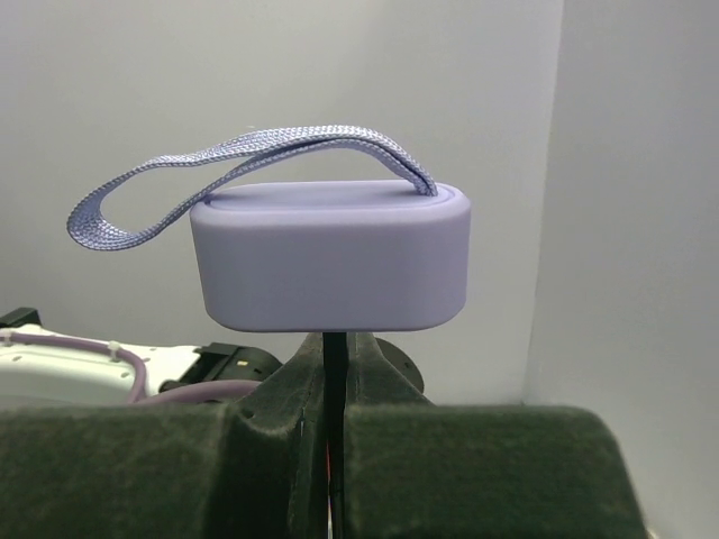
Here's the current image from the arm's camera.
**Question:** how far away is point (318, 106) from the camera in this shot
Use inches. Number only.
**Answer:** 26.2

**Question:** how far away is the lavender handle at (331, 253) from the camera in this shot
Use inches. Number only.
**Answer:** 3.3

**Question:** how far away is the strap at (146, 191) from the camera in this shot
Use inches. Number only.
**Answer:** 26.0

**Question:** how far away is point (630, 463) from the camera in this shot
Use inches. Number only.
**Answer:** 27.7

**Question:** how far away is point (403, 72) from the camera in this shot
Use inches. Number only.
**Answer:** 26.7

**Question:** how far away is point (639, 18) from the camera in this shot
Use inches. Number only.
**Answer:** 23.1

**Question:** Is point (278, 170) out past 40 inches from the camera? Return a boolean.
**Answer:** False

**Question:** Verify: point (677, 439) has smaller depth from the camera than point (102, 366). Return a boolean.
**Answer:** False

